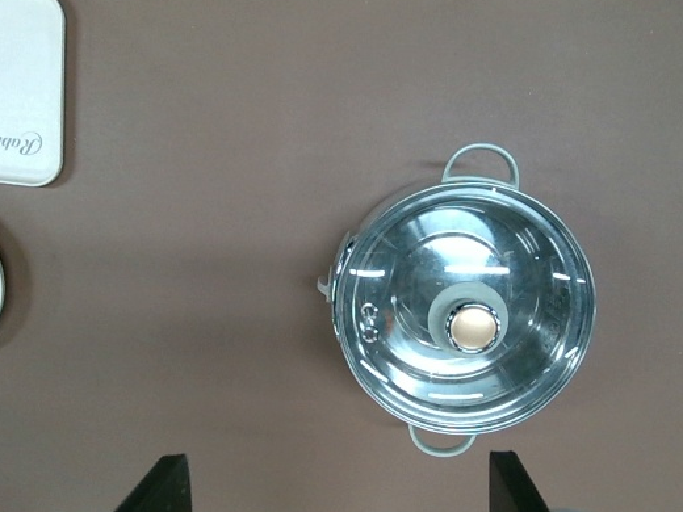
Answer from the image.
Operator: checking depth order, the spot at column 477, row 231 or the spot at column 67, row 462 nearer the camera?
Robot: The spot at column 477, row 231
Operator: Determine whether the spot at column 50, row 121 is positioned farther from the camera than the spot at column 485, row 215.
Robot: Yes
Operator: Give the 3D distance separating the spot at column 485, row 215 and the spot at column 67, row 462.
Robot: 607 millimetres
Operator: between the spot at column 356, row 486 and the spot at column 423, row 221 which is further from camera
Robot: The spot at column 356, row 486
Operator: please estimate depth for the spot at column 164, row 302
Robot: 627 millimetres
